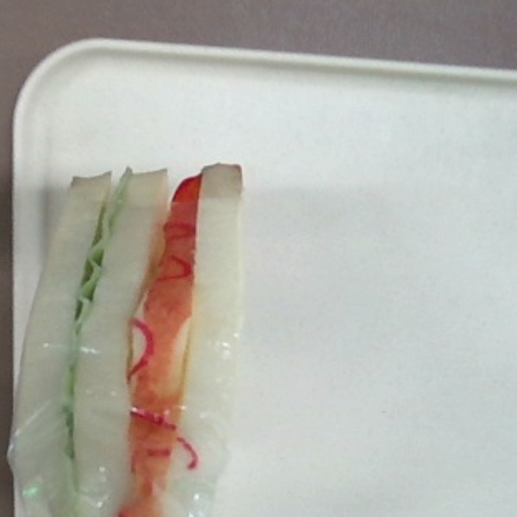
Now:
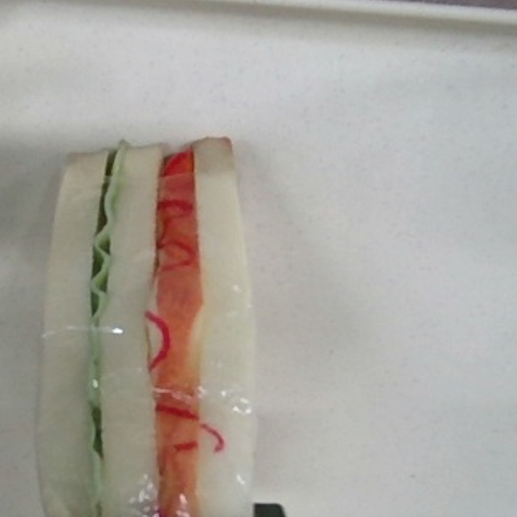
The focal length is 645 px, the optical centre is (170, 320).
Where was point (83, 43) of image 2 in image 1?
[140, 88]
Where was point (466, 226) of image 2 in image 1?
[422, 218]
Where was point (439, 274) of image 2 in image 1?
[403, 254]
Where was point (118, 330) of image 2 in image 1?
moved
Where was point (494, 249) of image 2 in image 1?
[443, 235]
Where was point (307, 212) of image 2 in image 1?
[303, 209]
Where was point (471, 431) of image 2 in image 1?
[432, 376]
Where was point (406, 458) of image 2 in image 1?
[383, 398]
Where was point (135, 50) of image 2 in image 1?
[177, 92]
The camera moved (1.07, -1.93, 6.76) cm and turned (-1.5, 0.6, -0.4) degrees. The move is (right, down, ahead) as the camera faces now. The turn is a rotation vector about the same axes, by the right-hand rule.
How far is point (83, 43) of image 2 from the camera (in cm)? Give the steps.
Same point in image 1: (140, 88)
Lens distortion: small
With the camera's turn undone = (140, 88) rotated by (1.5, -0.6, 0.4) degrees = (135, 68)
Disparity in x = 135 − 83 = 52 px
Pixels from centre = 135 − 170 = -35 px
Depth = (focal length × move right − pixels from centre × move ahead) ÷ disparity = (645 × 1.07 − (-35) × 6.76) ÷ 52 = (690.15 − (-236.6)) ÷ 52 = 926.75 ÷ 52 = 17.8 cm
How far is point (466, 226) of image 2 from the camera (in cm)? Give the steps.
Same point in image 1: (422, 218)
Lens distortion: small
With the camera's turn undone = (422, 218) rotated by (1.5, -0.6, 0.4) degrees = (416, 203)
Disparity in x = 416 − 466 = -50 px
Pixels from centre = 416 − 170 = 246 px
Depth = (focal length × move right − pixels from centre × move ahead) ÷ disparity = (645 × 1.07 − 246 × 6.76) ÷ (-50) = (690.15 − 1662.96) ÷ (-50) = -972.81 ÷ (-50) = 19.5 cm
